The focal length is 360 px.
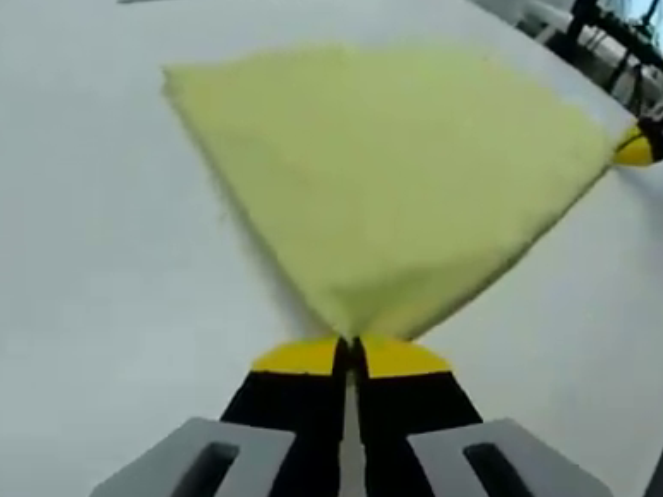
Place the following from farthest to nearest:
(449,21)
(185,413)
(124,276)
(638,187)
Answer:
(449,21) → (638,187) → (124,276) → (185,413)

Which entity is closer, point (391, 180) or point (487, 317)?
point (487, 317)

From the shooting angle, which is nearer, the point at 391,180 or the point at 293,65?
the point at 391,180

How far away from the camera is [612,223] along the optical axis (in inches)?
9.07

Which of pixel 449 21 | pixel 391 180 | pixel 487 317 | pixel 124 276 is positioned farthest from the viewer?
pixel 449 21

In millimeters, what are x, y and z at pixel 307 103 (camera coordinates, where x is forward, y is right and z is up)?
(221, -16, 93)

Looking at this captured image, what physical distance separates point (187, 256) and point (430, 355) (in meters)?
0.104

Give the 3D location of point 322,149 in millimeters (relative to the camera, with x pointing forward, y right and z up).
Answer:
(194, -5, 54)

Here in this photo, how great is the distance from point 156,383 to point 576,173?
1.058ft

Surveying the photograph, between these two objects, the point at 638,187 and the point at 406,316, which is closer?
the point at 406,316

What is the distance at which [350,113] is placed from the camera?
0.725 ft

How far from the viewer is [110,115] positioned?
18.3 cm

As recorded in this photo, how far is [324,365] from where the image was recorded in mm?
94

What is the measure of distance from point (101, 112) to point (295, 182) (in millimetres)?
135

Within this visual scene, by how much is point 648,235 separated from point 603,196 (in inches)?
2.40

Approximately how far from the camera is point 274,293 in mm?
145

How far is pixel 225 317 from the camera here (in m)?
0.135

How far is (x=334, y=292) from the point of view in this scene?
0.145 m

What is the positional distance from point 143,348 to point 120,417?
1.12 inches

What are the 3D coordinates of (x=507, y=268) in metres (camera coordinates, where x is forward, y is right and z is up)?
(0.178, 0.093, -0.013)

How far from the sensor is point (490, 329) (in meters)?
0.153

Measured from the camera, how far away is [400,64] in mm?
290
